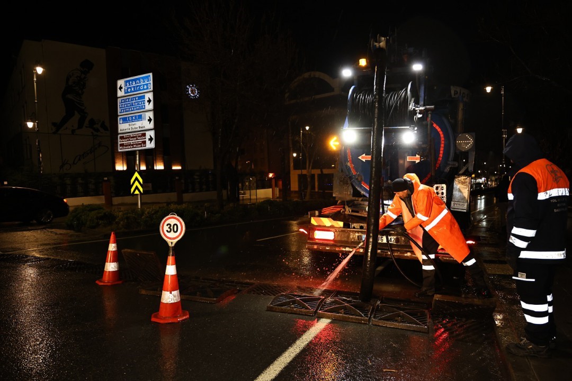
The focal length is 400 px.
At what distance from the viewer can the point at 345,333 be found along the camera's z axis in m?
4.54

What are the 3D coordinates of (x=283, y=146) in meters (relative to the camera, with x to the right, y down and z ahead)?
(-0.13, -2.47, 22.36)

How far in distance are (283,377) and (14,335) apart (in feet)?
10.6

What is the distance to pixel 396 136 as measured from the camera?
677 centimetres

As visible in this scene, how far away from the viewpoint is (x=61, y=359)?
156 inches

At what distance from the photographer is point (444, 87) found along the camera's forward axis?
23.5 feet

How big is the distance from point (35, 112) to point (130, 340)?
30373 mm

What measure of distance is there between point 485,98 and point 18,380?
86.8 ft

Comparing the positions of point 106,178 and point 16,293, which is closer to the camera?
point 16,293

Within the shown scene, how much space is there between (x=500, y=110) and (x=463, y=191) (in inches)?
791

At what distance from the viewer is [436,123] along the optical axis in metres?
6.93

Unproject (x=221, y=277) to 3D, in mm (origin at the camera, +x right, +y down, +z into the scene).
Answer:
(-1168, 1559, 7215)

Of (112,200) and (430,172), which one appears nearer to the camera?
(430,172)

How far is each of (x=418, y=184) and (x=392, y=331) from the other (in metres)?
1.96

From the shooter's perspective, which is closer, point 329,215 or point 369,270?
point 369,270

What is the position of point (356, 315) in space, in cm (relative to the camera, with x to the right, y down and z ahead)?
(86, 154, 494)

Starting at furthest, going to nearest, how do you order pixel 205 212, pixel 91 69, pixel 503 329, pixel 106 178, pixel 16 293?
pixel 91 69 → pixel 106 178 → pixel 205 212 → pixel 16 293 → pixel 503 329

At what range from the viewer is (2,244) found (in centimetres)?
1080

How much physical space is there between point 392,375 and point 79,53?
34.5 metres

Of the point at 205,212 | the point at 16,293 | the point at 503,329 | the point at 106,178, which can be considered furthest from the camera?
the point at 106,178

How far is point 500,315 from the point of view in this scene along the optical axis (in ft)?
15.6

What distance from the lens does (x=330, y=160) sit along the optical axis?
42406mm

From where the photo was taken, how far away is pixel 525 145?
3822mm
